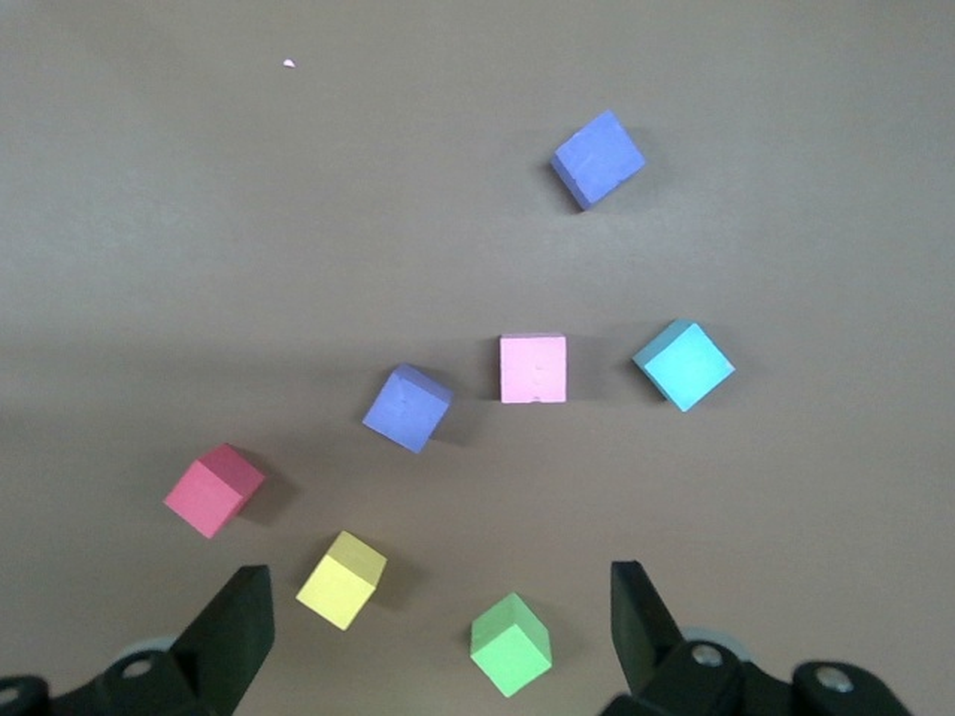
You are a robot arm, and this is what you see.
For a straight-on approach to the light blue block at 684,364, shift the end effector 20.0 centimeters to the right and 1.3 centimeters up.
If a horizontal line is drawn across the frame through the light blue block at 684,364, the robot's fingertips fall below it.
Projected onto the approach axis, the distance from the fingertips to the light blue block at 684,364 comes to 36.6 centimeters.
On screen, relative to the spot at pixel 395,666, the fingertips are higher.
